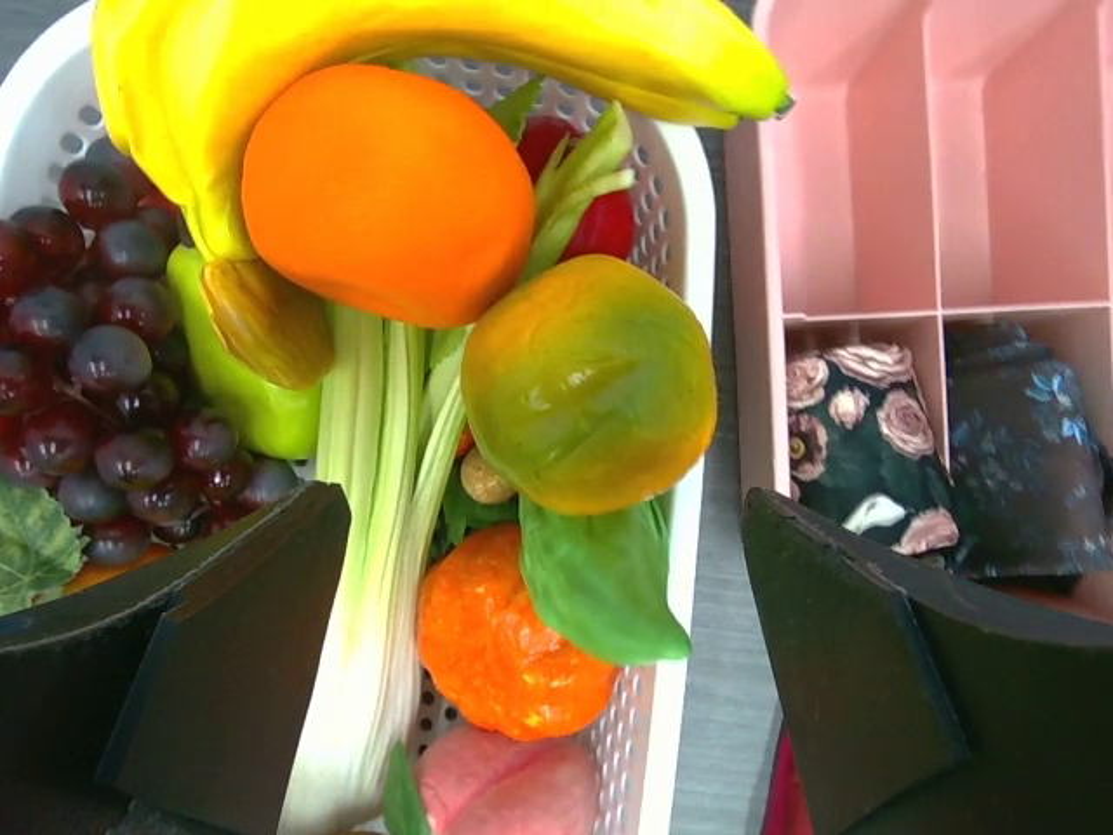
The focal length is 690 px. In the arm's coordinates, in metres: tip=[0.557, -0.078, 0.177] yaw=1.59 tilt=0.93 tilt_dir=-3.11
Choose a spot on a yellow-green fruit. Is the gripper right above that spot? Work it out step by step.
Yellow-green fruit: at (588, 373)
Going straight down, the gripper lands at: (543, 503)
Offset right in the picture ≈ 0.010 m
Offset up in the picture ≈ 0.029 m
Picture right, in the arm's axes = (cos(yaw), sin(yaw)) = (cos(1.59), sin(1.59)) = (-0.019, 1.000)
Picture up, in the arm's axes = (-sin(yaw), cos(yaw)) = (-1.000, -0.019)
Move = offset right · picture right + offset up · picture up = 0.010 · (-0.019, 1.000) + 0.029 · (-1.000, -0.019) = (-0.029, 0.009) m
Goal = tip + move = (0.557, -0.078) + (-0.029, 0.009) = (0.528, -0.069) m
Length of the move = √((-0.029)² + 0.009²) = 0.030 m
Lined up (within 0.02 m)? 0.030 ≥ 0.02, so no
